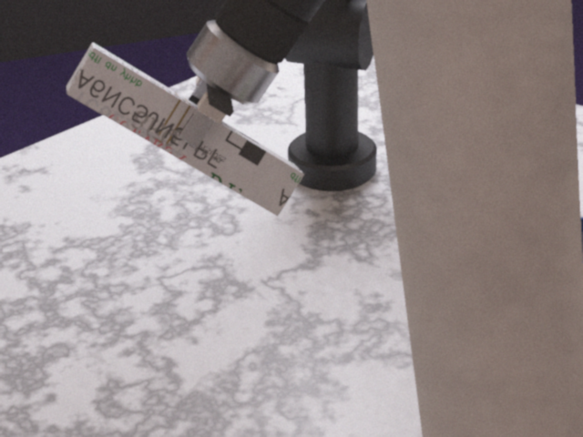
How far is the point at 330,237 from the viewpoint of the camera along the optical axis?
1.14 metres

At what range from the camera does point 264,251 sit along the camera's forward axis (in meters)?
1.12

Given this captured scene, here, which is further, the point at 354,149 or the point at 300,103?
the point at 300,103

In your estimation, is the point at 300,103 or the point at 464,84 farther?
the point at 300,103

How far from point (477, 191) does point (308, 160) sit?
34.66 inches

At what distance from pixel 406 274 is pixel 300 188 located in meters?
0.85

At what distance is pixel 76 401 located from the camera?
3.019 feet

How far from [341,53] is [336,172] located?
14.8 cm

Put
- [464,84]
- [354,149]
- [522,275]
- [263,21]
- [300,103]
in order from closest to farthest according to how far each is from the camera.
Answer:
[464,84]
[522,275]
[263,21]
[354,149]
[300,103]

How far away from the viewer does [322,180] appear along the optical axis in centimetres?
121.2

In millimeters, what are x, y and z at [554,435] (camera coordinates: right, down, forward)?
(100, 82, 385)

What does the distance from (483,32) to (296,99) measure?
1134 mm

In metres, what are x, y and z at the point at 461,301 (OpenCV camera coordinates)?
(0.061, 0.030, 0.362)

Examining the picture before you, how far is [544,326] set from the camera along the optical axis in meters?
0.36

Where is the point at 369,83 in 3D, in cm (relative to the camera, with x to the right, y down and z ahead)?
(11.4, -19.8, 148.4)

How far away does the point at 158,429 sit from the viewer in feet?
2.90

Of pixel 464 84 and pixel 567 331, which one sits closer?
pixel 464 84

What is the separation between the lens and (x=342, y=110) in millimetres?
1190

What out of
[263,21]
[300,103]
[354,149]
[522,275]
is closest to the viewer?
[522,275]

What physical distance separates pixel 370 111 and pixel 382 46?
1070mm

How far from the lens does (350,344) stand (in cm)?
97.5

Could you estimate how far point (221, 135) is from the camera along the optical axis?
2.679 feet

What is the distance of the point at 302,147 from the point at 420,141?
908mm
